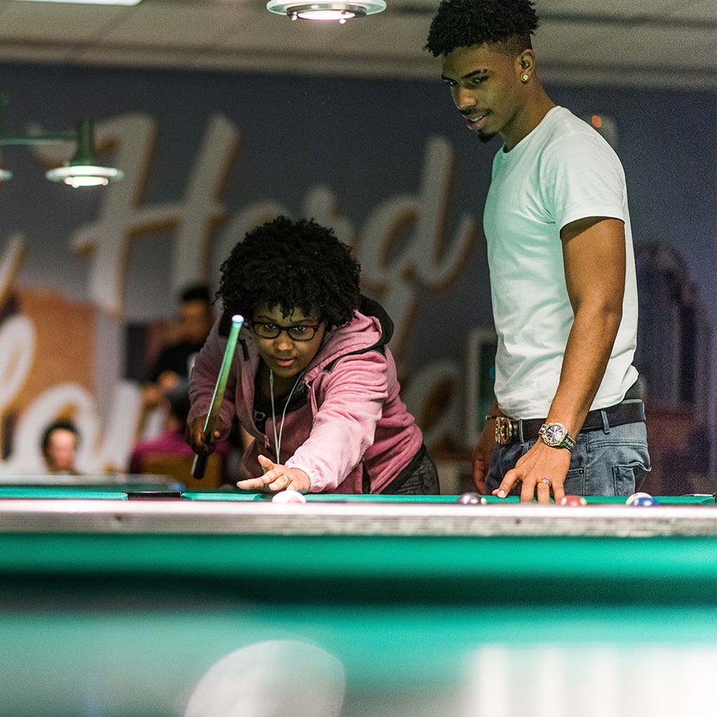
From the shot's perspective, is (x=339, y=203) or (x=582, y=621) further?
(x=339, y=203)

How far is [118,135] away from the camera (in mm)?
15156

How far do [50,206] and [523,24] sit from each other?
10.5 meters

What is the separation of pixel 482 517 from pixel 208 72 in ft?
39.6

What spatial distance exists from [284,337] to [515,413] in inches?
19.3

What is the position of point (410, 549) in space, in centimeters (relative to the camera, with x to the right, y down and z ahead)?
(7, 26, 354)

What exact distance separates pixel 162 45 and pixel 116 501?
449 inches

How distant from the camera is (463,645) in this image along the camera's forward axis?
11.7 ft

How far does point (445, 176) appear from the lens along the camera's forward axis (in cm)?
1564

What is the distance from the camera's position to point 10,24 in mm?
13891

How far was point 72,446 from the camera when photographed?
14.5 metres

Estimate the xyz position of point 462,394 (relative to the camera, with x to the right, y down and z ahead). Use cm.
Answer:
(63, 22, 1562)

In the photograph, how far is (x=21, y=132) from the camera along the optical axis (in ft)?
49.2

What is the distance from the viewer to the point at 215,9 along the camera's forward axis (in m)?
13.4

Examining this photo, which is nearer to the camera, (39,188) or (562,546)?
(562,546)

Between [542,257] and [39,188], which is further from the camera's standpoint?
[39,188]

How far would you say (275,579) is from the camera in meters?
3.49

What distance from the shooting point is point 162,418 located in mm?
15117

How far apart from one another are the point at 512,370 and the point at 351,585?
1.50 m

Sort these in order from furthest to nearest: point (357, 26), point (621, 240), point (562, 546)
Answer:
point (357, 26), point (621, 240), point (562, 546)

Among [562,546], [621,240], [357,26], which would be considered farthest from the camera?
[357,26]

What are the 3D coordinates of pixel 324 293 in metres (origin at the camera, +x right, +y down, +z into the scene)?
(-0.07, -0.13, 5.10)

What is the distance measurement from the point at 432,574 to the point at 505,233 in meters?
1.50
